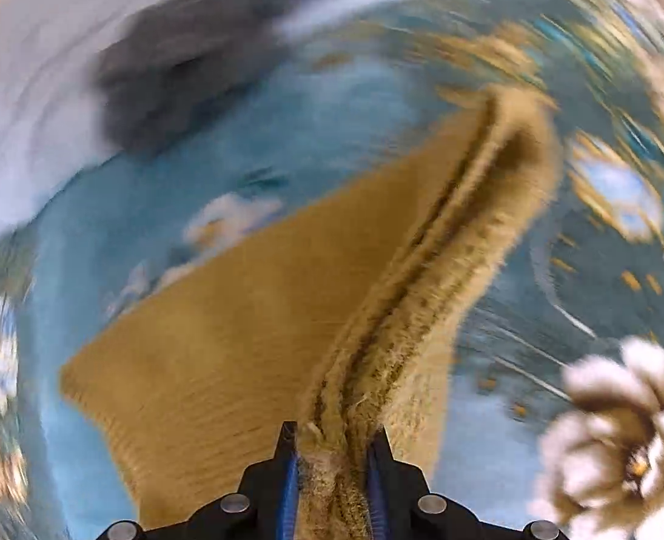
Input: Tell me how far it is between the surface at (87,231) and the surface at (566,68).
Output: 60.2 cm
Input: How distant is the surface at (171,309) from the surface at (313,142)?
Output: 20.2 cm
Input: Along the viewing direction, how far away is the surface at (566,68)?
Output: 27.5 cm
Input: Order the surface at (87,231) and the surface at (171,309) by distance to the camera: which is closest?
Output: the surface at (171,309)
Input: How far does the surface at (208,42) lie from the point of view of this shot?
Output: 27.2 cm
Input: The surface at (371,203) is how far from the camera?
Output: 30.0 cm
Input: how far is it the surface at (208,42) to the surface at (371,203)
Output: 20.5 cm
